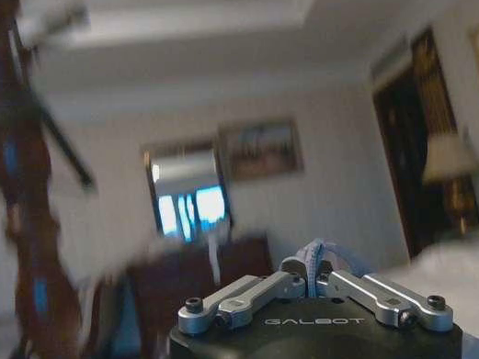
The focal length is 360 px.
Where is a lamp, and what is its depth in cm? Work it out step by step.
Position in the image: (452, 161)
Edge pixels: (428, 139), (475, 204)
Span in pixels = sqrt((475 - 428)^2 + (204 - 139)^2) = 80 px
True span: about 58.7 cm
Distance = focal length * true span / span in pixels = 360 * 58.7 / 80 = 264.1 cm
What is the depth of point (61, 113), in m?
3.387
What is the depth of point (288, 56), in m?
3.588
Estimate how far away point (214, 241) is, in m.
3.061
